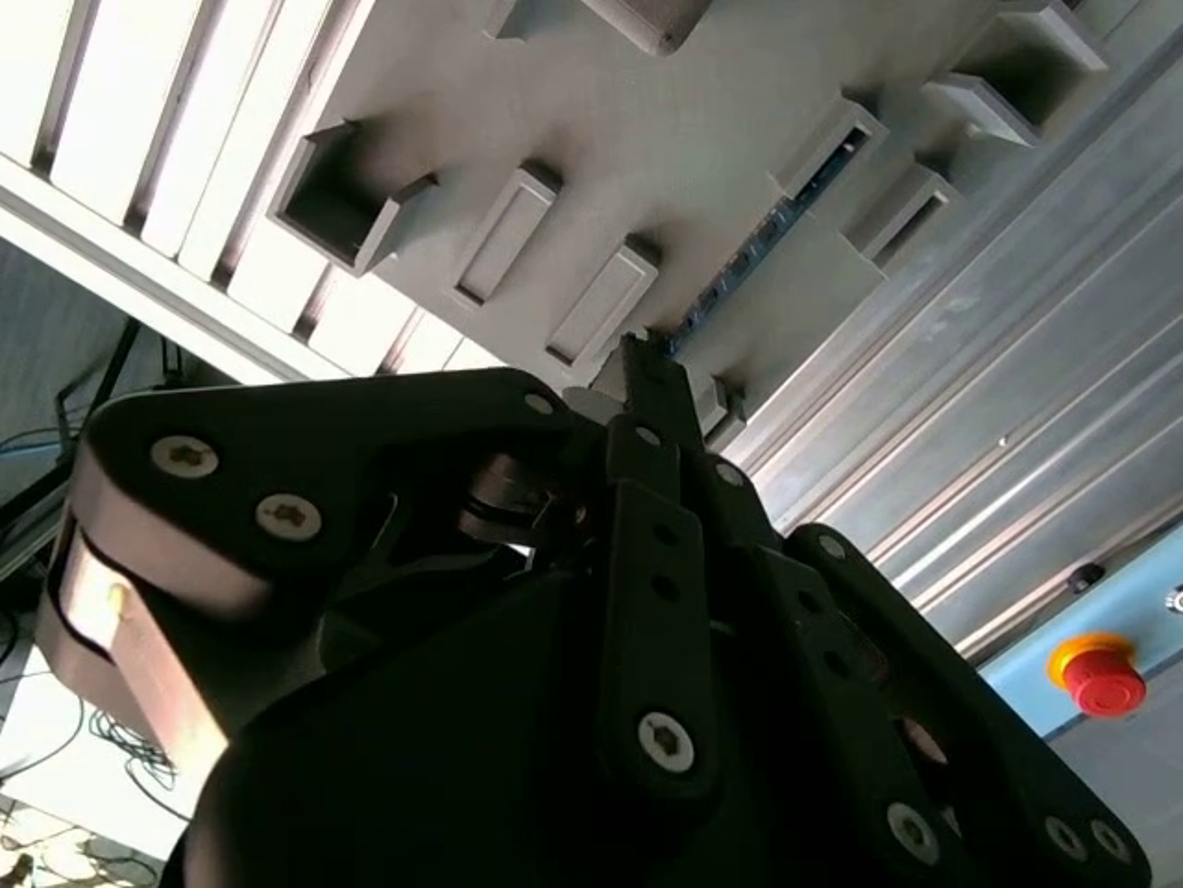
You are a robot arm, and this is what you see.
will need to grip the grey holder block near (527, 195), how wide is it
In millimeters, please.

18 mm

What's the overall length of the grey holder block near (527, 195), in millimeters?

60 mm

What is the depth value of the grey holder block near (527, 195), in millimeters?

268 mm

